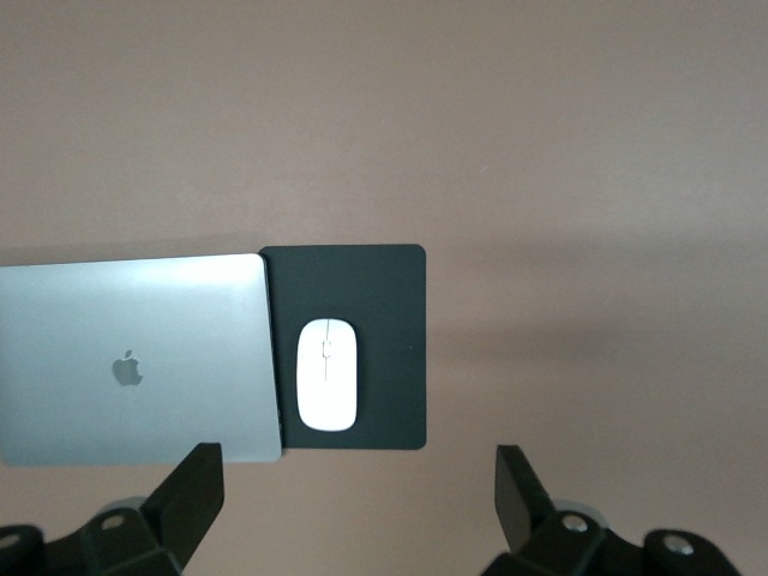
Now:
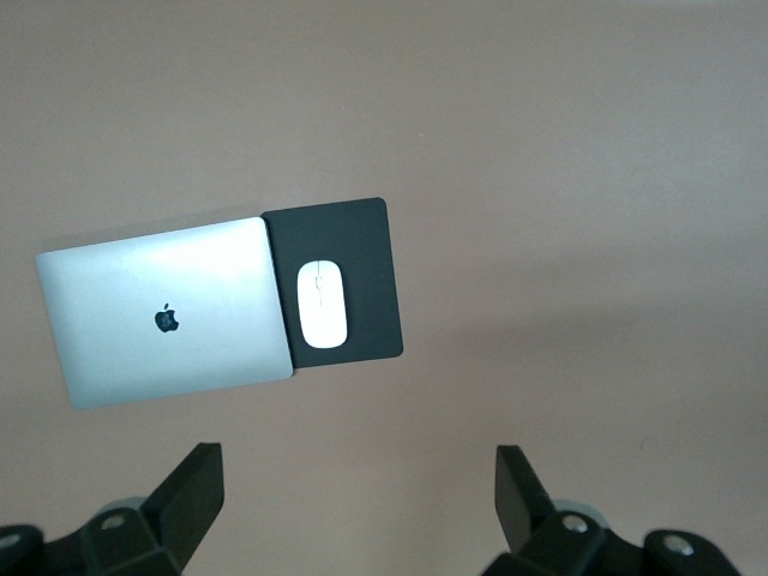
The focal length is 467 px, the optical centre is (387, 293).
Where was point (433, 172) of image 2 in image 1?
[494, 219]
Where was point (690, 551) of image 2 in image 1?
on the gripper
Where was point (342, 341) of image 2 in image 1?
[349, 424]
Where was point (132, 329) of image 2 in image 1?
[82, 377]
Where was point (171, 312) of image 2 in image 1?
[133, 362]
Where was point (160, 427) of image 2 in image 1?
[108, 500]
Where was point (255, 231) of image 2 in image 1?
[249, 271]
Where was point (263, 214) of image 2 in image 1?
[263, 249]
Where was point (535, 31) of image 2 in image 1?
[658, 43]
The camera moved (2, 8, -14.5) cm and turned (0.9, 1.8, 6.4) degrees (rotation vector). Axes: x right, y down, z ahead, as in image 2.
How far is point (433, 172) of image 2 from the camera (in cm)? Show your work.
Match in image 1: (494, 219)
Lens distortion: small
Without the rotation = (494, 219) rotated by (-0.9, -1.8, -6.4) degrees = (470, 216)
Disparity in y = 216 − 172 = 44 px
Pixels from centre = 216 − 293 = -77 px
Depth = (focal length × move down − pixels from centre × move ahead) / disparity = (467 × 8 − (-77) × (-14.5)) / 44 = (3736 − 1116.5) / 44 = 2619.5 / 44 = 59.5 cm
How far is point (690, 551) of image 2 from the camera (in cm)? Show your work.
Match in image 1: it moves with the camera, so can't triangulate
Depth by eye ≈ 9.3 cm
